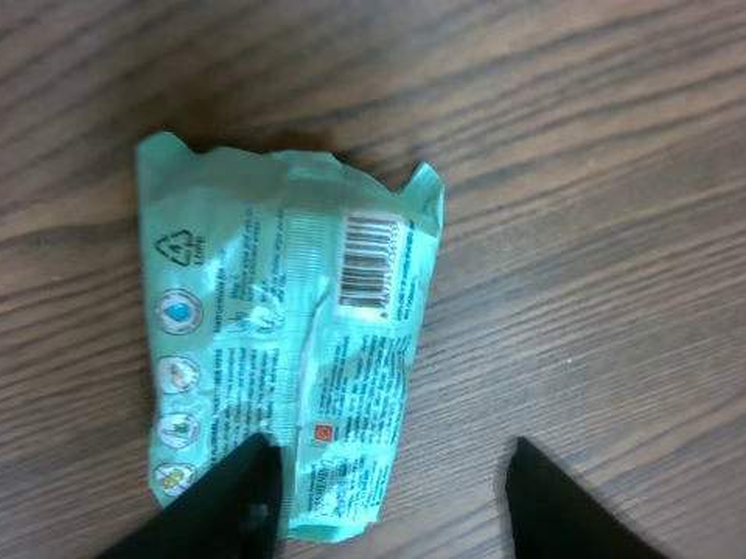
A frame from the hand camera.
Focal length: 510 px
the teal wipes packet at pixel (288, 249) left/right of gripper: Left
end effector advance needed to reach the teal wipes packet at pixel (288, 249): 2 in
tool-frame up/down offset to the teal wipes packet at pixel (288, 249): Up 1 in
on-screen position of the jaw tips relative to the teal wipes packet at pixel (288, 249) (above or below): Below
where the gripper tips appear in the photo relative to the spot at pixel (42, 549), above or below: Above
